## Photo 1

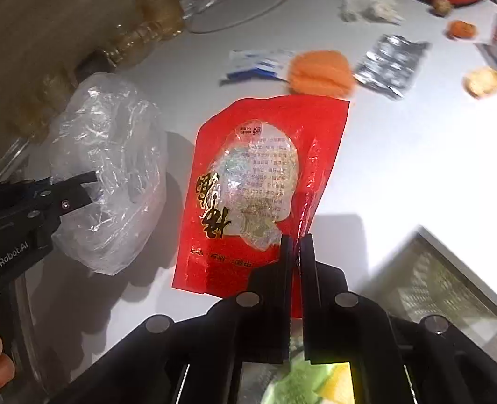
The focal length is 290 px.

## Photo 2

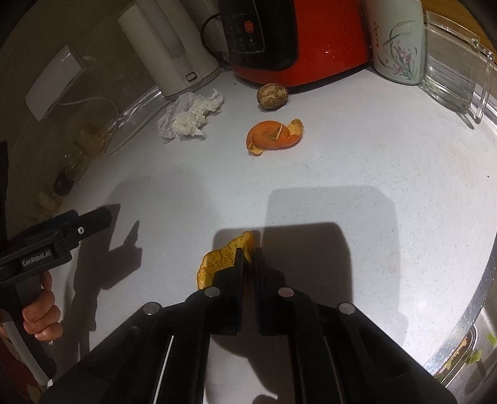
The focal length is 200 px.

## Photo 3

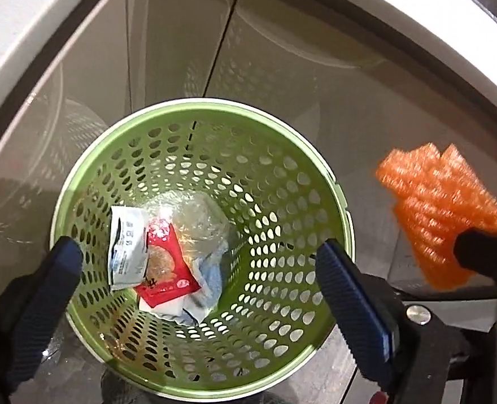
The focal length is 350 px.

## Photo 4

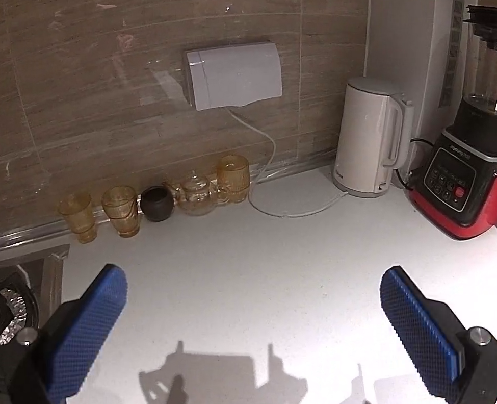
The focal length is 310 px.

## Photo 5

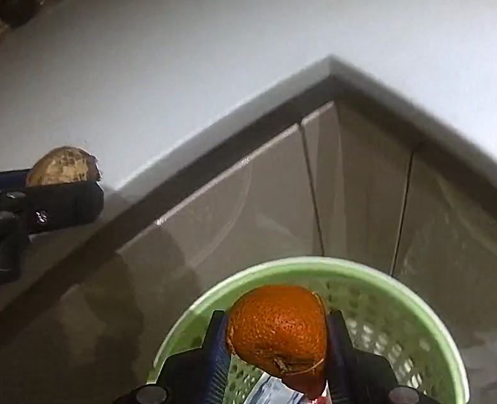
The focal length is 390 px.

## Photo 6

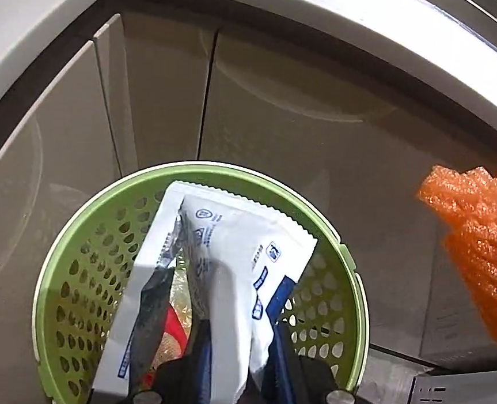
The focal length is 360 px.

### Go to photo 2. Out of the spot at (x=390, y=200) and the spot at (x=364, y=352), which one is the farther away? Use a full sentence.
Between the spot at (x=390, y=200) and the spot at (x=364, y=352), the more distant from the lens is the spot at (x=390, y=200).

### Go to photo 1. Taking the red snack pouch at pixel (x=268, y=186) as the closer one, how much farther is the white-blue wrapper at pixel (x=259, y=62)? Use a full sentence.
The front-to-back separation from the red snack pouch at pixel (x=268, y=186) back to the white-blue wrapper at pixel (x=259, y=62) is 18.3 centimeters.

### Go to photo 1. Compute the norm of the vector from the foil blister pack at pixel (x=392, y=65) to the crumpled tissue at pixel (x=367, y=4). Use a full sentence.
The real-world distance between the foil blister pack at pixel (x=392, y=65) and the crumpled tissue at pixel (x=367, y=4) is approximately 14.3 centimeters.

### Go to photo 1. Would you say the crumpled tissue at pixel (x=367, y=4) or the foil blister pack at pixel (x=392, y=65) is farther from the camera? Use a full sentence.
Out of the crumpled tissue at pixel (x=367, y=4) and the foil blister pack at pixel (x=392, y=65), the one further from the camera is the crumpled tissue.

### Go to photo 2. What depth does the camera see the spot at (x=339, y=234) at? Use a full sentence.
Judging by eye, the spot at (x=339, y=234) is 11.9 centimeters from the camera.

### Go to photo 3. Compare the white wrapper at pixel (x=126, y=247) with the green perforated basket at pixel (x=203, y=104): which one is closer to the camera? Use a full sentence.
Looking at the white wrapper at pixel (x=126, y=247) and the green perforated basket at pixel (x=203, y=104), what sits nearer the lens is the green perforated basket.

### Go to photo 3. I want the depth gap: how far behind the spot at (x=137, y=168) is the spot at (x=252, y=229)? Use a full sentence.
Subtracting the depth of the spot at (x=137, y=168) from that of the spot at (x=252, y=229) gives 13.8 centimeters.

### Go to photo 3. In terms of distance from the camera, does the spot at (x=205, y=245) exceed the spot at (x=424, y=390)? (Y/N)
Y.

